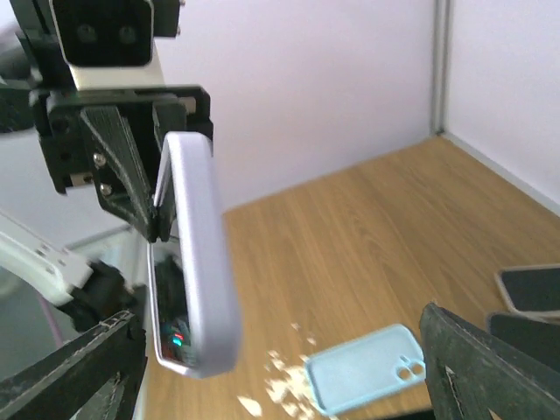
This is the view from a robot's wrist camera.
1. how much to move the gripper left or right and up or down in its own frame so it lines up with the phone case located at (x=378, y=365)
right by 125 mm, then down by 302 mm
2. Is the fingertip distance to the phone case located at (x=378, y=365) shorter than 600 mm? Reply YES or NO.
YES
